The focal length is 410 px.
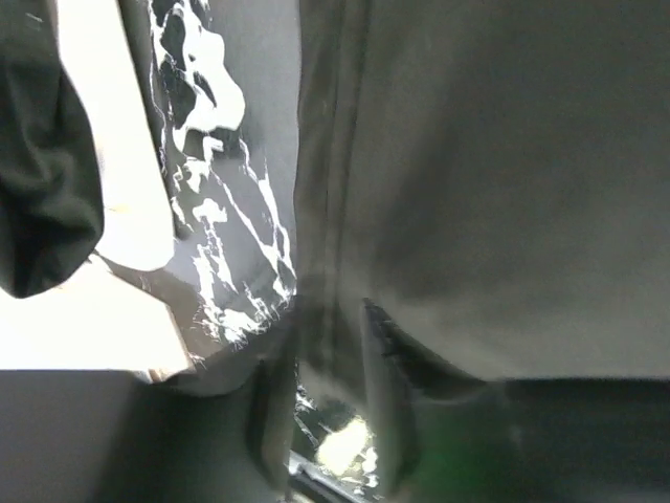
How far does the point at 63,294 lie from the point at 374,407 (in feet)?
1.077

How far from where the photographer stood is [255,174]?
160mm

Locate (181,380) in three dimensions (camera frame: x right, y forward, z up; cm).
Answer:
(-2.8, 7.2, -2.2)

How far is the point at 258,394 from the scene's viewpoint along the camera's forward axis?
0.066 m

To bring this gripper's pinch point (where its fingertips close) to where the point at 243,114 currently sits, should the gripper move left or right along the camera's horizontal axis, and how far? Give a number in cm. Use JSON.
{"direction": "left", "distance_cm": 3.1}

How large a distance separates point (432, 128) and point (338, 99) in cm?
2.9

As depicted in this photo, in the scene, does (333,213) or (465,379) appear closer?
(465,379)

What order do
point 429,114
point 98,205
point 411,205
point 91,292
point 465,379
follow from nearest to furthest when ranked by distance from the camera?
point 465,379 → point 429,114 → point 411,205 → point 98,205 → point 91,292

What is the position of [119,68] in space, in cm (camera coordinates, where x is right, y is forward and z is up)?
(-8.3, 15.4, 7.1)

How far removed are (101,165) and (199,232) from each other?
55 millimetres

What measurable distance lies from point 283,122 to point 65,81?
8.6cm

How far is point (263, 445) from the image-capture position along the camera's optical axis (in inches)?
2.74

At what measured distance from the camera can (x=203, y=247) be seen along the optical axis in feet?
0.694

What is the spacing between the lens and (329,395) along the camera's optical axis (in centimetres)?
24.2

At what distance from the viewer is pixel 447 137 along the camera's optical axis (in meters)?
0.112

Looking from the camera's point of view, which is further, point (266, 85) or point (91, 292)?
point (91, 292)

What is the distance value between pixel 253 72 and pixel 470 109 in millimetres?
70

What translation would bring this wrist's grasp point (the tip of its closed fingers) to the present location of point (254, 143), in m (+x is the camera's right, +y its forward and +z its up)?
(-0.028, 0.001, 0.061)

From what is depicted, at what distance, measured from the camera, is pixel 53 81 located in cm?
14.7

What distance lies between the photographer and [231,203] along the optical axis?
17.8 centimetres

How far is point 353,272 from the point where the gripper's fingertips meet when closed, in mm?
22

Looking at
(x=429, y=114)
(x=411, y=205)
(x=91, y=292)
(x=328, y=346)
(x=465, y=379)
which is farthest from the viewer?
(x=91, y=292)

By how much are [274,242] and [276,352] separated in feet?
0.303

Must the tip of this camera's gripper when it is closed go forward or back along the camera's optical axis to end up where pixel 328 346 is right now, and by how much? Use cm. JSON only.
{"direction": "forward", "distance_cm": 5.8}

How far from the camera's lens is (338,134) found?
0.127 m

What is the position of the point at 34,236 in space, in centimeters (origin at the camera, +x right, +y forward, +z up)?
(-11.8, 15.7, 0.7)

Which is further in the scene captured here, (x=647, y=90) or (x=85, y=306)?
(x=85, y=306)
